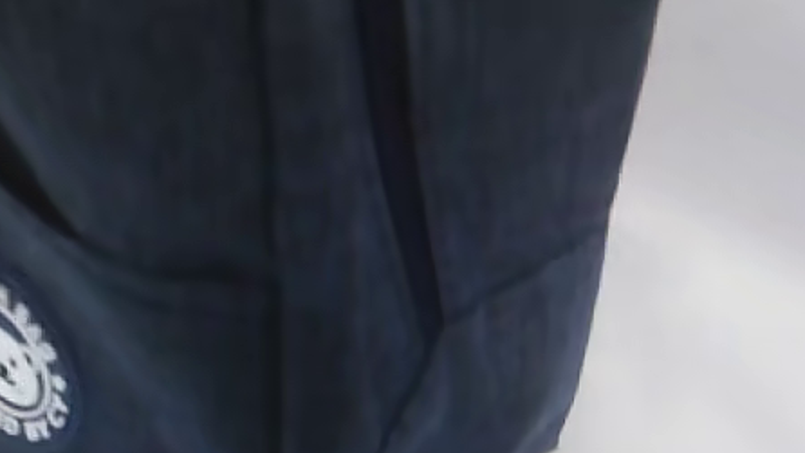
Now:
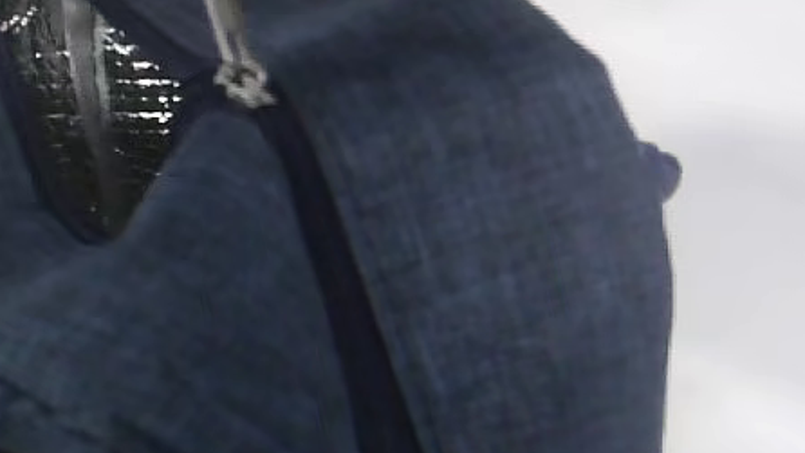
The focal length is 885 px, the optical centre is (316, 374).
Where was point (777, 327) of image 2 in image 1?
[769, 142]
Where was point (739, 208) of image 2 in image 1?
[759, 18]
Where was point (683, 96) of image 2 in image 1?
out of view
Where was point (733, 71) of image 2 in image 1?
out of view
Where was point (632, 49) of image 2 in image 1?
out of view
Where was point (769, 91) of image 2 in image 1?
out of view
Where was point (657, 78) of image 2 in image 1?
out of view
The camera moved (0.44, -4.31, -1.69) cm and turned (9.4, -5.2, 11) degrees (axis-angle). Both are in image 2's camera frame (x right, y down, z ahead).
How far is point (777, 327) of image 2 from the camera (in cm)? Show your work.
Same point in image 1: (769, 142)
Lens distortion: small
Corrected for the turn = (769, 142) rotated by (-9.4, 5.2, -11) degrees = (815, 194)
Parallax in y = 194 - 327 = -133 px
Pixels from centre = 194 - 374 = -180 px
Depth = (focal length · move down - pixels from centre · move ahead) / parallax = (885 · (-4.31) - (-180) · (-1.69)) / (-133) = (-3814.35 - 304.2) / (-133) = -4118.55 / (-133) = 31.0 cm
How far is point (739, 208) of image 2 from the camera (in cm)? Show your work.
Same point in image 1: (759, 18)
Lens distortion: small
Corrected for the turn = (759, 18) rotated by (-9.4, 5.2, -11) degrees = (771, 82)
Parallax in y = 82 - 208 = -126 px
Pixels from centre = 82 - 374 = -292 px
Depth = (focal length · move down - pixels from centre · move ahead) / parallax = (885 · (-4.31) - (-292) · (-1.69)) / (-126) = (-3814.35 - 493.48) / (-126) = -4307.83 / (-126) = 34.2 cm
